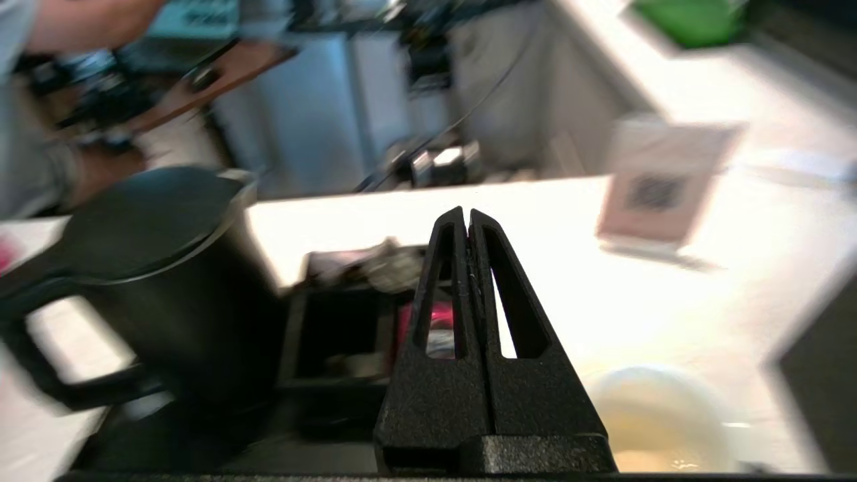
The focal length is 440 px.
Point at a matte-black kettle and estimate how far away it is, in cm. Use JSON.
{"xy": [152, 255], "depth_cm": 28.5}
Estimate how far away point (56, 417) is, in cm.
42.0
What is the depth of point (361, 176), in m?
1.858
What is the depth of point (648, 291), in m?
0.448
